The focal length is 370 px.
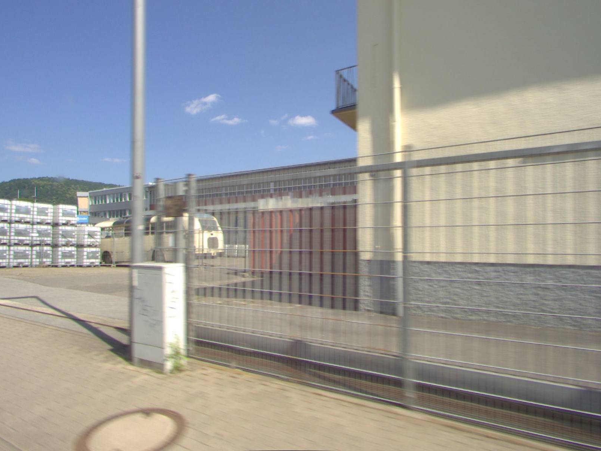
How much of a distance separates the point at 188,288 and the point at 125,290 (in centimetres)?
780

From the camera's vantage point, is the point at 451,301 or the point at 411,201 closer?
the point at 411,201

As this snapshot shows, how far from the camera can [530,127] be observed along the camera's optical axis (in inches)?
230

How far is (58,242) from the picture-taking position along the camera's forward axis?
20.4 meters

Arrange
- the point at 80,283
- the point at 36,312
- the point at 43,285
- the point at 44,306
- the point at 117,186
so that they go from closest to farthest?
the point at 36,312 → the point at 44,306 → the point at 43,285 → the point at 80,283 → the point at 117,186

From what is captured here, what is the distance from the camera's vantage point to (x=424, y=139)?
6626mm

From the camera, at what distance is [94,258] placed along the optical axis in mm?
21108

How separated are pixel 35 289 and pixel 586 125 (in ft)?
42.8

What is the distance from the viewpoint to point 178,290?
3.87 metres

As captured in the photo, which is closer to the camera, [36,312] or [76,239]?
[36,312]

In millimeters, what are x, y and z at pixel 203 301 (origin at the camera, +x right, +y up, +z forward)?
(-2427, -1825, 9086)

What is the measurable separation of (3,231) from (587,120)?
23.3 metres

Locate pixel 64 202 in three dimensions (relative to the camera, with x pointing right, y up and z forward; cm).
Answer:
(-1332, 123, 2032)

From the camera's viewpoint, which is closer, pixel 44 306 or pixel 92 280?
pixel 44 306

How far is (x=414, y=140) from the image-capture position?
22.0 feet

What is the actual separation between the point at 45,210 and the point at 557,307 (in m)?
23.2

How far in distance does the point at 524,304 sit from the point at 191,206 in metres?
5.13

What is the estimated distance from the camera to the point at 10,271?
15.0 meters

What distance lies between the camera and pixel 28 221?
19.8 metres

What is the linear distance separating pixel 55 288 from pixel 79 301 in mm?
2936

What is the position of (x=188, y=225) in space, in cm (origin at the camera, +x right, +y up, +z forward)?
(-131, 0, 427)

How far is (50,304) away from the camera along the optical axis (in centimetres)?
797

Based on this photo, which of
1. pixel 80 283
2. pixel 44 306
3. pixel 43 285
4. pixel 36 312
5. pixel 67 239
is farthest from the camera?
pixel 67 239
